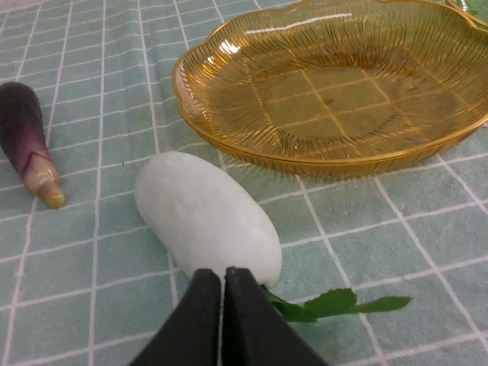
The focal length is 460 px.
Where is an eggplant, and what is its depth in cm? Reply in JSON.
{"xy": [14, 104], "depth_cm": 37.6}
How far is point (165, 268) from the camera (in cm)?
27.9
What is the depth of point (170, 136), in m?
0.38
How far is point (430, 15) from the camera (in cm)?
39.7
